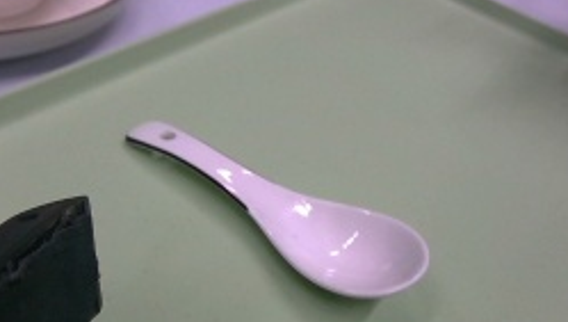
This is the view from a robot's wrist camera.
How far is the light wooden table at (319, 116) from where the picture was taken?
The camera can't see the light wooden table from here.
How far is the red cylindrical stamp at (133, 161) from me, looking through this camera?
I don't see the red cylindrical stamp anywhere in the frame.
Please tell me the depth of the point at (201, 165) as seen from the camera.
Roughly 0.201 meters.
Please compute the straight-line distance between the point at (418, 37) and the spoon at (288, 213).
Close to 0.205 meters.
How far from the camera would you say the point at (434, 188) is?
0.230 meters from the camera.
